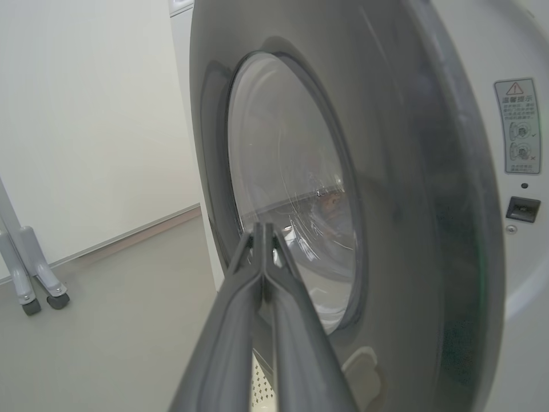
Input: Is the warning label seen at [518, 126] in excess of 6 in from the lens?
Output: Yep
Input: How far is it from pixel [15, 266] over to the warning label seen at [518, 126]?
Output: 1267 mm
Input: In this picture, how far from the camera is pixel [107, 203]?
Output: 990 mm
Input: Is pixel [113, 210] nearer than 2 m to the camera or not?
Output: Yep
